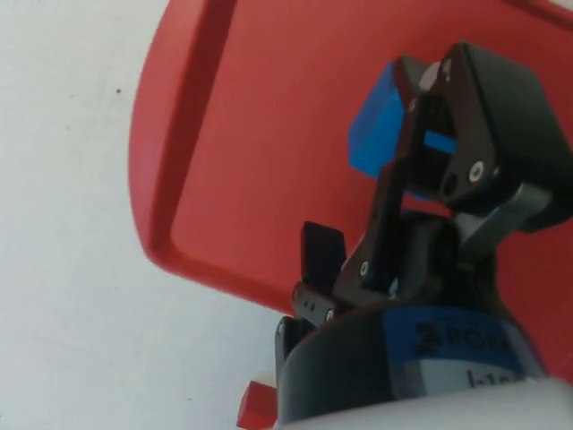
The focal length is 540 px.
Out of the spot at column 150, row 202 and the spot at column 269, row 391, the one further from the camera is the spot at column 269, row 391.
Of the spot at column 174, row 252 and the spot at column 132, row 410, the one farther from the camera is the spot at column 132, row 410.
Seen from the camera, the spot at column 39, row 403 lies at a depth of 527 mm.
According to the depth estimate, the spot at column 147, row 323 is 450 mm from the camera.
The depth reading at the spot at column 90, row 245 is 408 mm.
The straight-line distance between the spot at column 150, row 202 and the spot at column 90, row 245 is 81 mm.
